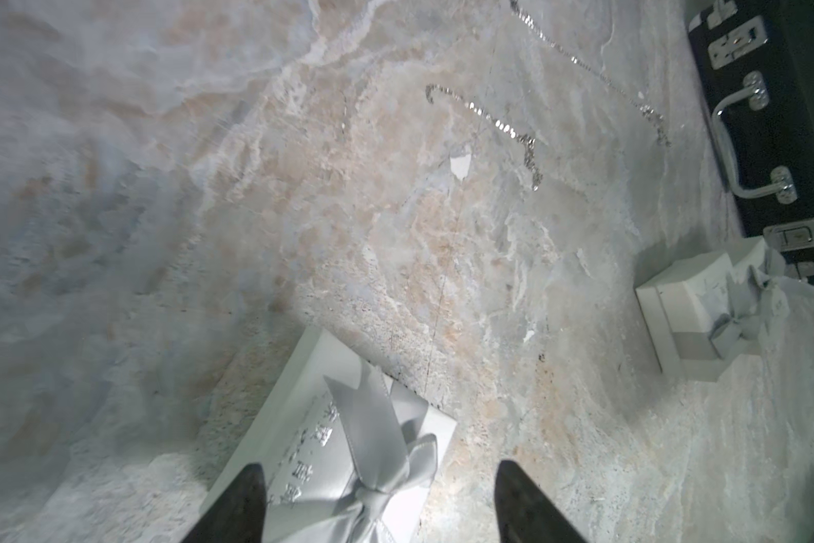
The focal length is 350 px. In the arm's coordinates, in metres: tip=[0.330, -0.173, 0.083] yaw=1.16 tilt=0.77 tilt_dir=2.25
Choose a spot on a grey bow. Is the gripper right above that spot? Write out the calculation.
Grey bow: at (373, 497)
Spot straight below the gripper: (339, 441)
Error right in the picture ≈ 0.012 m
Error up in the picture ≈ -0.019 m
Picture right, in the arm's axes = (cos(yaw), sin(yaw)) = (cos(1.16), sin(1.16)) = (0.399, 0.917)
Picture up, in the arm's axes = (-sin(yaw), cos(yaw)) = (-0.917, 0.399)
Move = error right × picture right + error up × picture up = 0.012 × (0.399, 0.917) + (-0.019) × (-0.917, 0.399) = (0.022, 0.003) m
Target = tip + move = (0.330, -0.173) + (0.022, 0.003) = (0.352, -0.170) m
Distance to move = √(0.022² + 0.003²) = 0.022 m
Lined up (within 0.02 m)? 0.022 ≥ 0.02, so no
